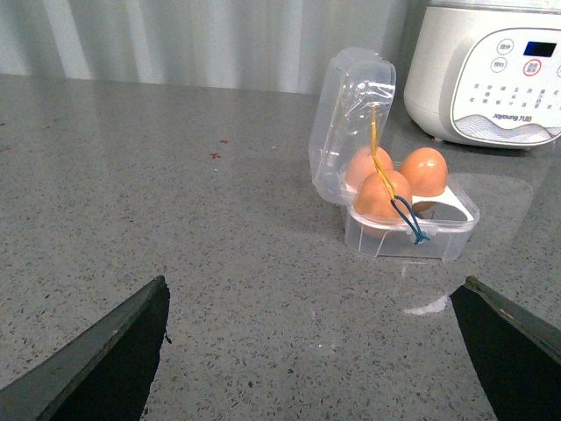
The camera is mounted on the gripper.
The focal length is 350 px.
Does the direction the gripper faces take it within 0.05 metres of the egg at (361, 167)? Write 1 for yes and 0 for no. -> 0
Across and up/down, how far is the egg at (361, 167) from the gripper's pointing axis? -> right: 0.055 metres; down: 0.034 metres
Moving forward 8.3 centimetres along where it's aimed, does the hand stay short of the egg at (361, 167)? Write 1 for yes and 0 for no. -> 1
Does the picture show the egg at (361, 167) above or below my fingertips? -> above
